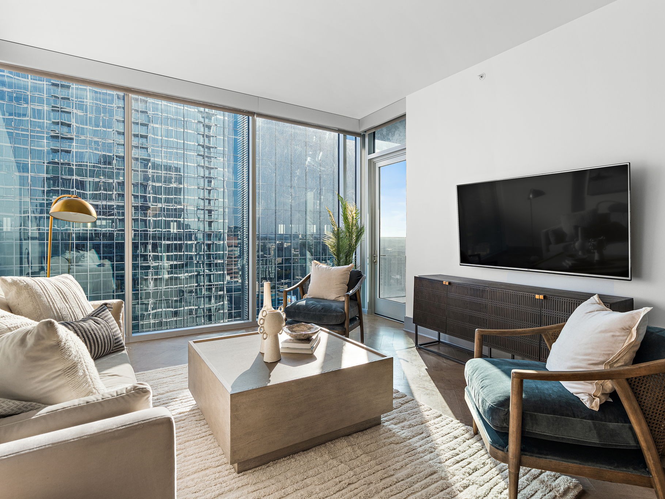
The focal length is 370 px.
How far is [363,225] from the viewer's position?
5.30 metres

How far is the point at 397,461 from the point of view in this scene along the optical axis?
181cm

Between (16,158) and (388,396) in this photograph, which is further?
(16,158)

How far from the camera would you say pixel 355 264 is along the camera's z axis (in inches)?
209

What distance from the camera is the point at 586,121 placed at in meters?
2.81

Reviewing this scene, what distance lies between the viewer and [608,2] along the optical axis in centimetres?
262

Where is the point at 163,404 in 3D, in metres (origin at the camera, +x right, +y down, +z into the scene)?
(-1.10, 1.01, 2.39)

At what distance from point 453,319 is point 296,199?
8.58 feet

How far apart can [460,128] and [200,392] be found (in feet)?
11.0

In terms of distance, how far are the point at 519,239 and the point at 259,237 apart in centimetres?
297

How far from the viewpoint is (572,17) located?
2.80 metres

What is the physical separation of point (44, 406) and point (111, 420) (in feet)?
0.83

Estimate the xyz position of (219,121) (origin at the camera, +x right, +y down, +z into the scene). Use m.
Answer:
(-1.35, -1.53, 4.39)

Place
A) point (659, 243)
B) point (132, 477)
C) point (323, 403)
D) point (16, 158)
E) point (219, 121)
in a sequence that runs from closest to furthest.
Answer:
point (132, 477) < point (323, 403) < point (659, 243) < point (16, 158) < point (219, 121)

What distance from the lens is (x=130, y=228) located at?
392cm

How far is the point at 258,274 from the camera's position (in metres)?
4.66

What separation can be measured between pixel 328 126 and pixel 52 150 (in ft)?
10.3

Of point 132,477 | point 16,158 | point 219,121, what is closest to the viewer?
point 132,477

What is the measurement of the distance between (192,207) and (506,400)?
3746mm

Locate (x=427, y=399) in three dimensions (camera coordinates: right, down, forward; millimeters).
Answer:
(655, 1033, 2516)

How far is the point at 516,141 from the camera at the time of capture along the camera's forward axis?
329cm

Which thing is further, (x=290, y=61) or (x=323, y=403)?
(x=290, y=61)

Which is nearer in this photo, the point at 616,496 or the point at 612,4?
the point at 616,496
